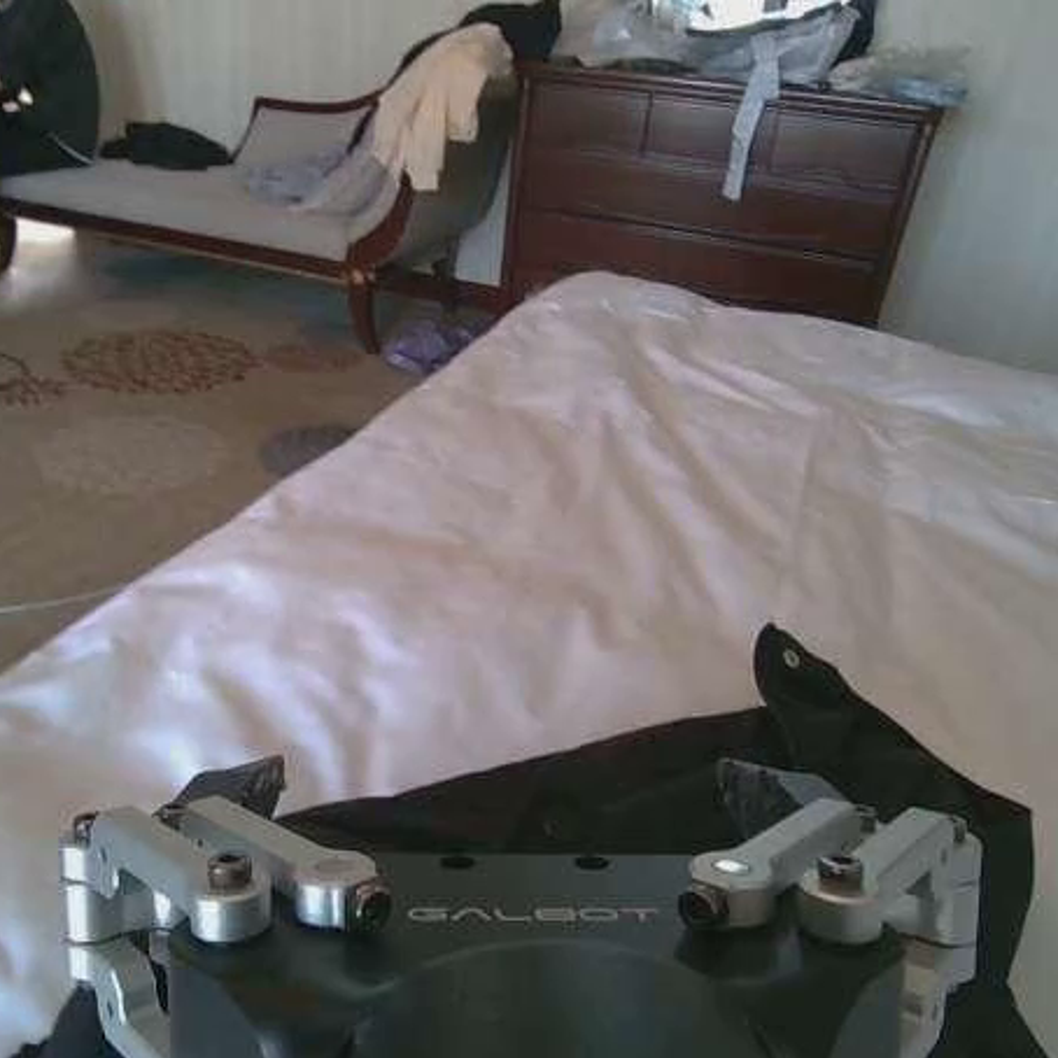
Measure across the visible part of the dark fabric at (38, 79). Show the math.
Actual span ≈ 31.0 cm
Edge pixels: (5, 86), (94, 68)
Span in pixels = √((94 - 5)² + (86 - 68)²) = 91 px
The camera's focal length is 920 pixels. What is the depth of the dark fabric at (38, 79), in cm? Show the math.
Distance = focal length · actual span / span in pixels = 920 · 31.0 / 91 = 313.4 cm
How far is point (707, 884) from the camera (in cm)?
14.3
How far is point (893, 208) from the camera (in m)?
2.492
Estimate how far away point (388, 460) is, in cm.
81.3
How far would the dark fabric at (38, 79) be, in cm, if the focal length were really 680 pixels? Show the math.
Distance = focal length · actual span / span in pixels = 680 · 31.0 / 91 = 231.6 cm
